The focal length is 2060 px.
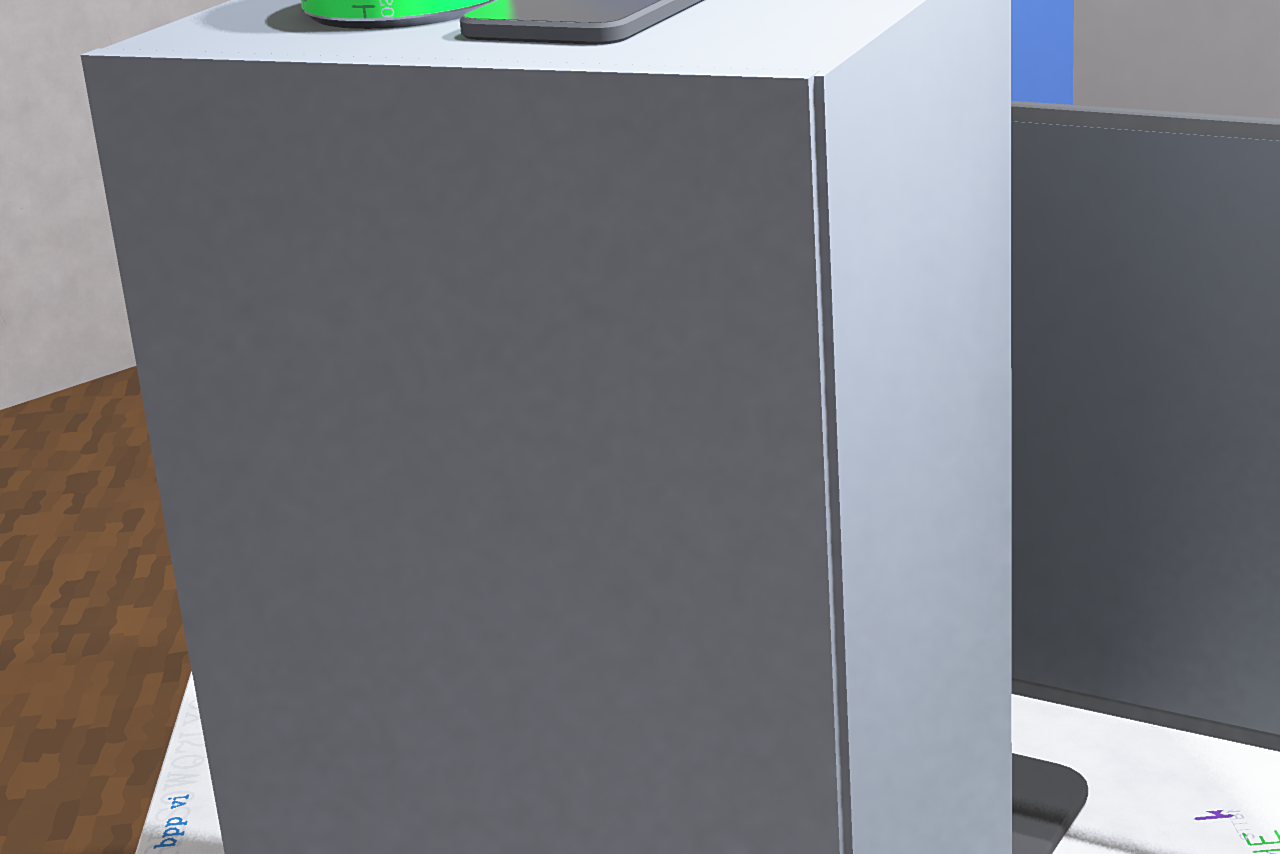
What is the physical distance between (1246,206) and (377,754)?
0.505m

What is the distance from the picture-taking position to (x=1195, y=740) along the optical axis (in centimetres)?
134.7

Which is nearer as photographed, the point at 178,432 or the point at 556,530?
the point at 556,530

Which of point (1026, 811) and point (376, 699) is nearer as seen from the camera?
point (376, 699)

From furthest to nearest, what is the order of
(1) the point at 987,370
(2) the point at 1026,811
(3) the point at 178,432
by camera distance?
(2) the point at 1026,811 → (1) the point at 987,370 → (3) the point at 178,432

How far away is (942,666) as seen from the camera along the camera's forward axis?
91.7 cm

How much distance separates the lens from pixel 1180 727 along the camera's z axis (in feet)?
3.799

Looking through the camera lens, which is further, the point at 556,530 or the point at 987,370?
the point at 987,370

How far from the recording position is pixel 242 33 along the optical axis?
82.9cm

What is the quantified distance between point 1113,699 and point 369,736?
480 mm

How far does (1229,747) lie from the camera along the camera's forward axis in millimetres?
1336

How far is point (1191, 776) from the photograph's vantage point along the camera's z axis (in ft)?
4.294

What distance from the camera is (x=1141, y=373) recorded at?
3.571 ft

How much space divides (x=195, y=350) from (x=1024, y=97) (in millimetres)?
1421

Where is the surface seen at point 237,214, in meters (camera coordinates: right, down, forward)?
(-0.159, -0.084, 0.810)

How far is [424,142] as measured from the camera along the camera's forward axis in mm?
762

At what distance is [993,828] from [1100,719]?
360mm

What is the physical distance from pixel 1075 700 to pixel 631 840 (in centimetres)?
42.0

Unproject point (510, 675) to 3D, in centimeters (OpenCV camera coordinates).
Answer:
(-5.3, 10.2, 84.5)

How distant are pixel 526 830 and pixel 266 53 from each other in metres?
0.340

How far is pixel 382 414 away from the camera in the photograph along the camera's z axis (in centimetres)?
81.9

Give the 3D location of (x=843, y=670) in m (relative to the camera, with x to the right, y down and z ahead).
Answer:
(0.078, 0.093, 0.784)

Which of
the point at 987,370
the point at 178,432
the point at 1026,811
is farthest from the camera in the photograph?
the point at 1026,811
